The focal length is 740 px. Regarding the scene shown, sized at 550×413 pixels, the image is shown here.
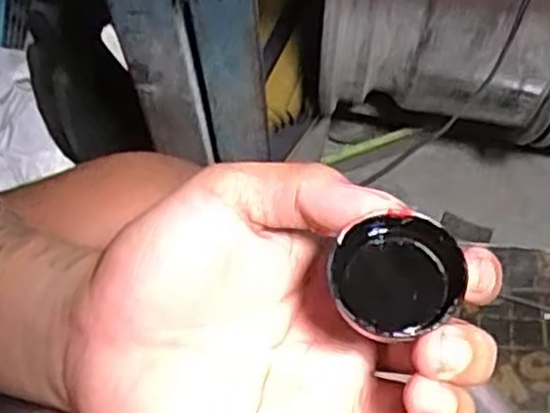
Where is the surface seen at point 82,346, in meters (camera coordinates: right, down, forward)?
(-0.064, 0.047, 0.248)

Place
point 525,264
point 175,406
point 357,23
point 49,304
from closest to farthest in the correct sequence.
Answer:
point 175,406, point 49,304, point 357,23, point 525,264

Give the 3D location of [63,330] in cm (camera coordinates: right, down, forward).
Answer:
(-7.2, 4.2, 25.6)

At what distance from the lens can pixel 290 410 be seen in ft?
0.767

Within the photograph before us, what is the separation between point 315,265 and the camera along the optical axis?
0.830ft

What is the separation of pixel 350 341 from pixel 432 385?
0.159ft

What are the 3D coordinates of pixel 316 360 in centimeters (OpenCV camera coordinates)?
(1.4, 5.1, 24.4)

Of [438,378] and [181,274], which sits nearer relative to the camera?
[438,378]

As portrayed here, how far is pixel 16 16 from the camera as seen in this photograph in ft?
2.868

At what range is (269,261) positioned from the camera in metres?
0.247

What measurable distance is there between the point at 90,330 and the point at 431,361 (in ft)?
0.368

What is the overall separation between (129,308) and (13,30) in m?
0.738

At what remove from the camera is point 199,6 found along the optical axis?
1.470ft

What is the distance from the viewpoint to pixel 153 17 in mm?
483

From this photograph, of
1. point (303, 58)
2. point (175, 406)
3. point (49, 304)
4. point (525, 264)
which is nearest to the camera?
point (175, 406)

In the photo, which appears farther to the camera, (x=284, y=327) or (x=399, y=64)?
(x=399, y=64)

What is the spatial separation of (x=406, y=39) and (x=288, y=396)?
502mm

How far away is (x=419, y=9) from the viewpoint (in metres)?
0.640

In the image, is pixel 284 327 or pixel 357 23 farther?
pixel 357 23

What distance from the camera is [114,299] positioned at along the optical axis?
23.8 centimetres

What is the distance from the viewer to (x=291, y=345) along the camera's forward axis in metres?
0.249

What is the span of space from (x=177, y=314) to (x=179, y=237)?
0.081ft

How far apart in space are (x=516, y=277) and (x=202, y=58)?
44.6 centimetres
